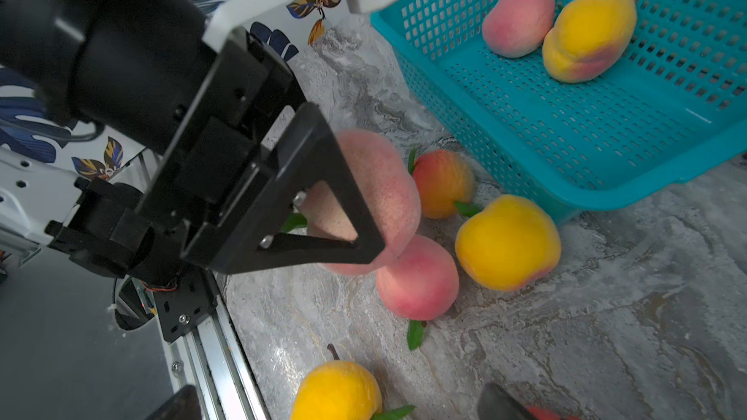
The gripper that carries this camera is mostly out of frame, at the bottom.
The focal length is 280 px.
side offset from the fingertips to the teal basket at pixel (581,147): Right by 10 inches
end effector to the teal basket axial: 10 inches
